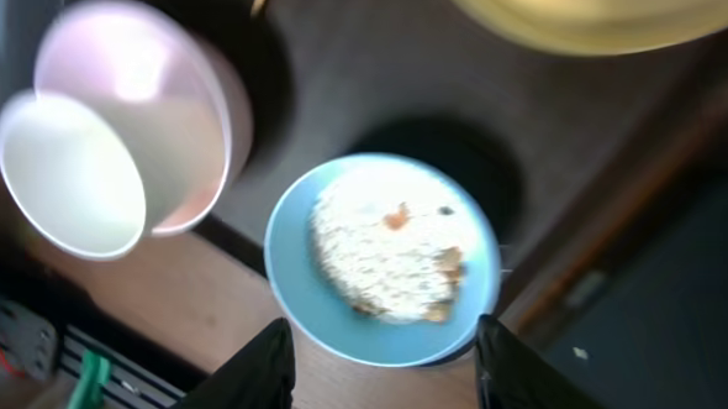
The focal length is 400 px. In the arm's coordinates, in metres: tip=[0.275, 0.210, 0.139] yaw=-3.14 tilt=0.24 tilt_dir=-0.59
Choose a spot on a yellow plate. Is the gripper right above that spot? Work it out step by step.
Yellow plate: at (568, 19)
Where the gripper would land: (427, 194)
Offset right in the image ≈ 0.063 m
Offset up in the image ≈ 0.091 m
Image right, in the arm's axes = (cos(yaw), sin(yaw)) = (cos(-3.14), sin(-3.14)) = (-1.000, -0.002)
Image up, in the arm's axes = (-sin(yaw), cos(yaw)) = (0.002, -1.000)
Move = offset right × image right + offset up × image up = 0.063 × (-1.000, -0.002) + 0.091 × (0.002, -1.000) = (-0.063, -0.091) m
Goal = tip + move = (0.275, 0.210) + (-0.063, -0.091) = (0.212, 0.119) m
Length of the move = √((-0.063)² + (-0.091)²) = 0.111 m
Lined up (within 0.02 m)? 0.111 ≥ 0.02, so no
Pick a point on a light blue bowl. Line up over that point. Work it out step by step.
Light blue bowl: at (375, 342)
Where the gripper would land: (427, 194)
Offset right in the image ≈ -0.025 m
Offset up in the image ≈ -0.087 m
Image right, in the arm's axes = (cos(yaw), sin(yaw)) = (cos(-3.14), sin(-3.14)) = (-1.000, -0.002)
Image up, in the arm's axes = (-sin(yaw), cos(yaw)) = (0.002, -1.000)
Move = offset right × image right + offset up × image up = -0.025 × (-1.000, -0.002) + (-0.087) × (0.002, -1.000) = (0.025, 0.087) m
Goal = tip + move = (0.275, 0.210) + (0.025, 0.087) = (0.300, 0.297) m
Length of the move = √(0.025² + 0.087²) = 0.091 m
Lined up before moving (within 0.02 m)? 0.091 ≥ 0.02, so no
